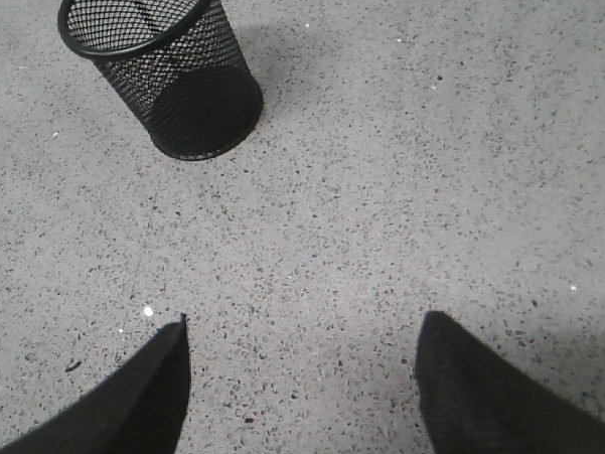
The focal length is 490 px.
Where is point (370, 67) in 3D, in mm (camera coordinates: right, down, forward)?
(45, -105, 324)

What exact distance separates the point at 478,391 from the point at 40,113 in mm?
392

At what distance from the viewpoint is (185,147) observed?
0.31 m

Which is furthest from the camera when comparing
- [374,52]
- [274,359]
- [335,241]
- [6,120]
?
[6,120]

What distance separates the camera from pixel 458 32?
321mm

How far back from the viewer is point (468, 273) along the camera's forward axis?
246 mm

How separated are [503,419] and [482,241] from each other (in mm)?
192

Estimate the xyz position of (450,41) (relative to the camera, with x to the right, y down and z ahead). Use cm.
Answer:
(9.6, -12.0, 31.9)

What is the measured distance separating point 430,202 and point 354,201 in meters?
0.04

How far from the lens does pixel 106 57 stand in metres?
0.24

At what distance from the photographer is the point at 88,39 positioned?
27.5cm

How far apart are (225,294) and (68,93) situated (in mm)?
226

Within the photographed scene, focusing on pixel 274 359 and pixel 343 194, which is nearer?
pixel 274 359

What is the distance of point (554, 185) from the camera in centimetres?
25.7

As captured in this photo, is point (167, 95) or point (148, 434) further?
point (167, 95)

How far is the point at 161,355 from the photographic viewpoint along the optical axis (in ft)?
0.31

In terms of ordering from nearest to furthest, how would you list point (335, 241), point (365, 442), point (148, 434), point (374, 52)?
point (148, 434) → point (365, 442) → point (335, 241) → point (374, 52)

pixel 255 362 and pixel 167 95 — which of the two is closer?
pixel 255 362

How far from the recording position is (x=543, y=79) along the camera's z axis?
11.37 inches

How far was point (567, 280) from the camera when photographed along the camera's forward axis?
0.766ft

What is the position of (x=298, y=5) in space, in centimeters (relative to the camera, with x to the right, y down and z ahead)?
(-0.3, -16.7, 37.1)

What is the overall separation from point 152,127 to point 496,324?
22.3 centimetres

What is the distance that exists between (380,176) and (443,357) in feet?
0.64
